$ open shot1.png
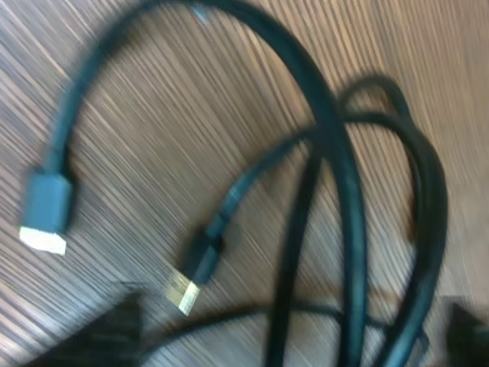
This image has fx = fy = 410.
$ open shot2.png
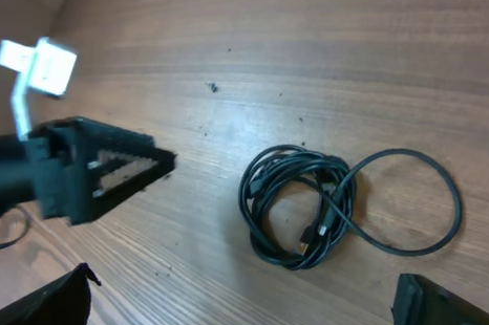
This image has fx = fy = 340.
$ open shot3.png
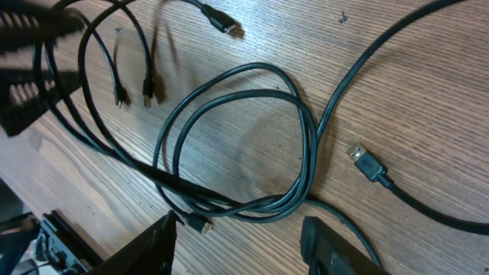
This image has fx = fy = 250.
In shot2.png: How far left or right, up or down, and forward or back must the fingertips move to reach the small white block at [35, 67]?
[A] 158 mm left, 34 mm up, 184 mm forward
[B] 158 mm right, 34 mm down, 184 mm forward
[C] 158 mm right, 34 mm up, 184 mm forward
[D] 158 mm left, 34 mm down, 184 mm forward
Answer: [A]
